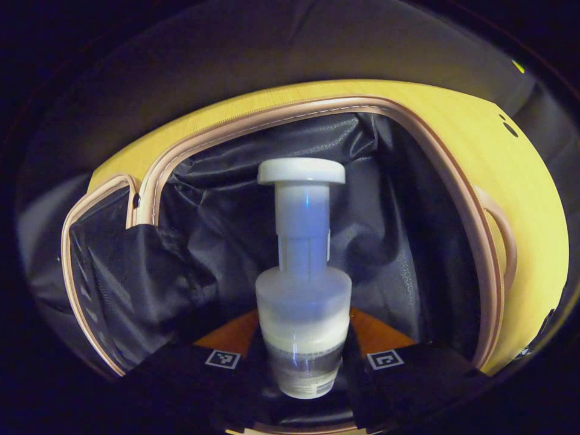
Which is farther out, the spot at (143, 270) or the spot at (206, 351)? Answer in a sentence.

The farther one is the spot at (143, 270).

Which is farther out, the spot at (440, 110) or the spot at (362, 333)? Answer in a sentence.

The farther one is the spot at (440, 110).

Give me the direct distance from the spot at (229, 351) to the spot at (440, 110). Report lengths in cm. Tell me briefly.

Close to 38.7 centimetres.

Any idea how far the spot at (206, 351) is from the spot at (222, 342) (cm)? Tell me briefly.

~1.4 centimetres

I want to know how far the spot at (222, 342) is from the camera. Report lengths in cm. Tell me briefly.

Estimated at 7.1 centimetres.

